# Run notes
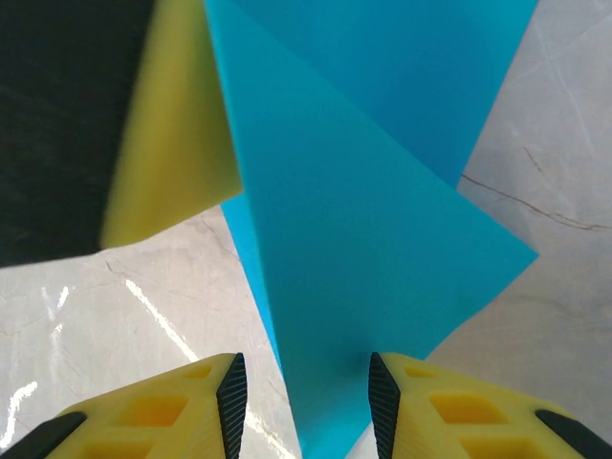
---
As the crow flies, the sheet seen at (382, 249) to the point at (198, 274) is 7.5 centimeters.
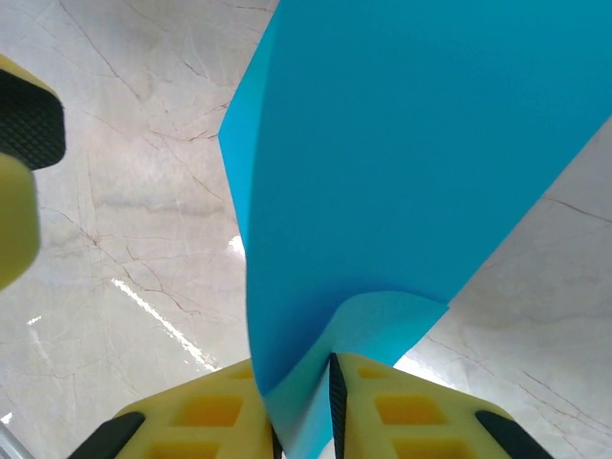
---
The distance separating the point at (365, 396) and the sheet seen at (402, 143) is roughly 7.0 centimeters.
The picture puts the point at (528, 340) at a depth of 10.7 centimeters.
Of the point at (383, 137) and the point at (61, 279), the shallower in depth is the point at (383, 137).
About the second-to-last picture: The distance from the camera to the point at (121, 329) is 15.5 centimeters.
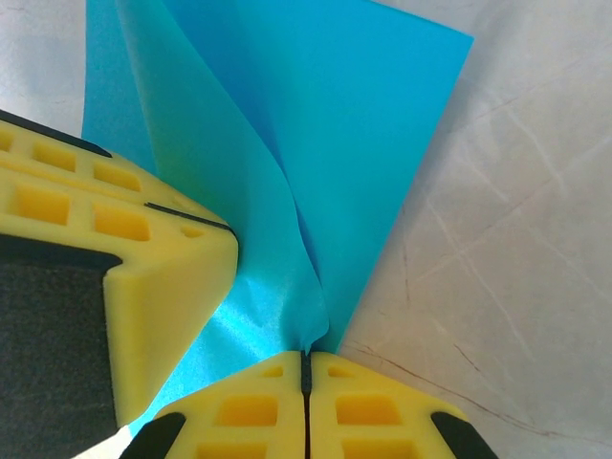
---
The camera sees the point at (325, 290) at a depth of 8.1 centimeters.
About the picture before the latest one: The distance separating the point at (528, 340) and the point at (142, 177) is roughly 14.5 centimeters.
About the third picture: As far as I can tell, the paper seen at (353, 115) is 6.6 centimeters from the camera.
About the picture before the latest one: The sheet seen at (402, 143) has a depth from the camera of 10.8 centimeters.
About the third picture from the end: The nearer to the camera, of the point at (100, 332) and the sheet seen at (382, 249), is the sheet seen at (382, 249).
